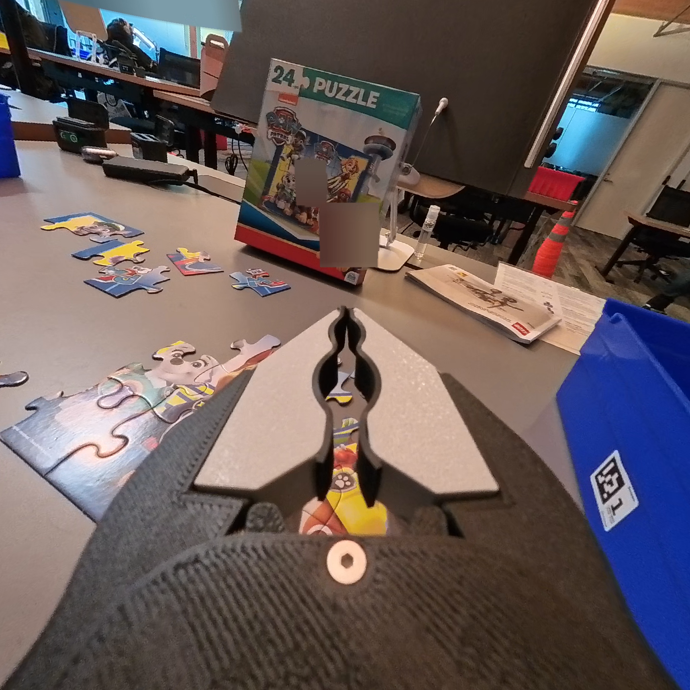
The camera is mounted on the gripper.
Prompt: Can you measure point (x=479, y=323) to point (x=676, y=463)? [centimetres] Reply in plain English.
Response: The Euclidean distance from point (x=479, y=323) to point (x=676, y=463) measures 27.3 centimetres.

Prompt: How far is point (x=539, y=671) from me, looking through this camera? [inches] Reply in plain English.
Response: The range from the camera to point (x=539, y=671) is 1.6 inches.

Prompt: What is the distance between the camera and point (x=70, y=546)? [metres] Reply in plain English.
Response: Seen from the camera, point (x=70, y=546) lies at a depth of 0.147 metres.

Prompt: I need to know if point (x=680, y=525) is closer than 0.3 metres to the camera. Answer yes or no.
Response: yes

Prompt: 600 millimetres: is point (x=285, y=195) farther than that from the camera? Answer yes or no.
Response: no

